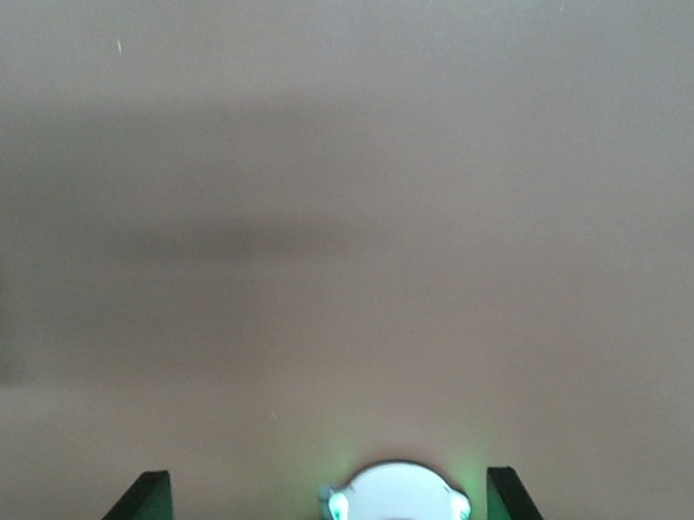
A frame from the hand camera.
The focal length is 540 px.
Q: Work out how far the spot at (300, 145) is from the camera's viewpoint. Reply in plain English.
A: The depth of the spot at (300, 145) is 53.5cm.
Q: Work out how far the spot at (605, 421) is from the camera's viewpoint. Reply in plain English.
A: The depth of the spot at (605, 421) is 65.4cm.
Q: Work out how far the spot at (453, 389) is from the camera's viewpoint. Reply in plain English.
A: The depth of the spot at (453, 389) is 64.6cm.
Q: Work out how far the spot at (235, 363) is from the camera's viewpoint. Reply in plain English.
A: The depth of the spot at (235, 363) is 64.6cm.
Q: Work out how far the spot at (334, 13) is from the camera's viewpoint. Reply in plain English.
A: The depth of the spot at (334, 13) is 48.6cm.
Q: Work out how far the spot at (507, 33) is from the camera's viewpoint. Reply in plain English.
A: The depth of the spot at (507, 33) is 48.4cm.
